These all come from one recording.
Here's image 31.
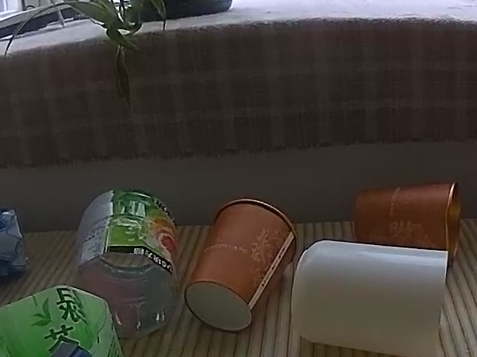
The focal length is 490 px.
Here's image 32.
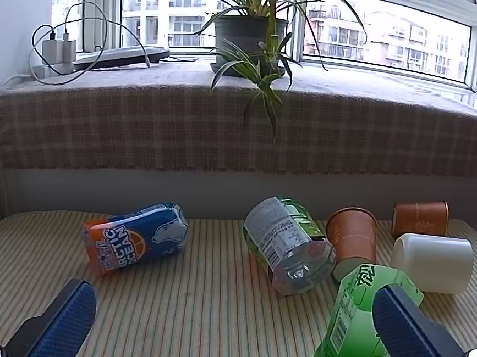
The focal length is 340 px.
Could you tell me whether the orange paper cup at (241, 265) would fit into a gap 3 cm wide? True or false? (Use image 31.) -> False.
